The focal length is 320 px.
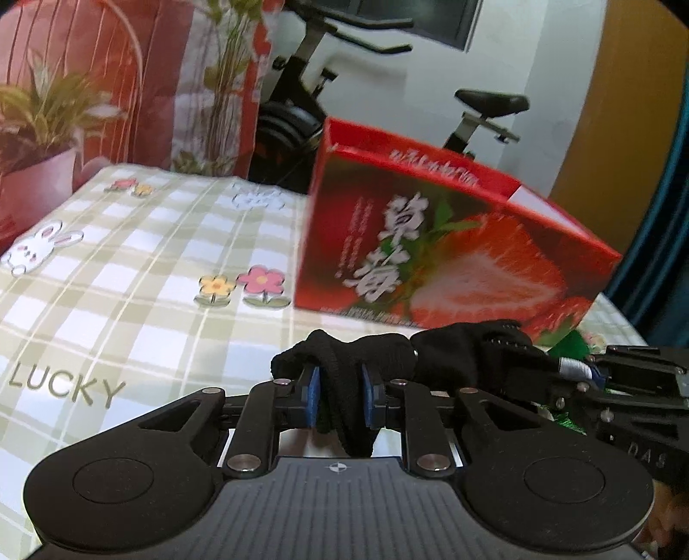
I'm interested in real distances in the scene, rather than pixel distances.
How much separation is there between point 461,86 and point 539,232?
3.873ft

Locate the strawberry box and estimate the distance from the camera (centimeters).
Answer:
(452,258), 23.5 centimeters

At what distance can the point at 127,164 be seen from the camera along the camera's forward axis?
43.7 cm

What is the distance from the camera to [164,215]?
0.33 metres

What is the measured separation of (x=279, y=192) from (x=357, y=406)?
39.9 cm

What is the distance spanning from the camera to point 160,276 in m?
0.25

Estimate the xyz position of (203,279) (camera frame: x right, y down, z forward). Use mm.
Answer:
(-118, -11, 261)

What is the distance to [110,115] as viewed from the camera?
0.37 m

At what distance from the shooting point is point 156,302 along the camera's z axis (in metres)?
0.22

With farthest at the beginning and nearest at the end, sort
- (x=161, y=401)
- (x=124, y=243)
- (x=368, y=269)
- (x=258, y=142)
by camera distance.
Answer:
(x=258, y=142) → (x=124, y=243) → (x=368, y=269) → (x=161, y=401)

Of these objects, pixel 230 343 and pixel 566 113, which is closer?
pixel 230 343

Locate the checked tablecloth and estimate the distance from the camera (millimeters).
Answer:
(128,275), 235 millimeters

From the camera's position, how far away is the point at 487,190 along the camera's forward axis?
42.8cm

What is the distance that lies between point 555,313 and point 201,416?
1.063ft

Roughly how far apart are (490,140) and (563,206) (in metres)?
0.64

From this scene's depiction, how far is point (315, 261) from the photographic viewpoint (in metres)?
0.24

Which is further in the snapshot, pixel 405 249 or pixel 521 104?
pixel 521 104

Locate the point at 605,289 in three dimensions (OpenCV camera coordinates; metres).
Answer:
(0.792, -0.009, 0.723)

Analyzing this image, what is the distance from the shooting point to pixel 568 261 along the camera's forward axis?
0.24 m
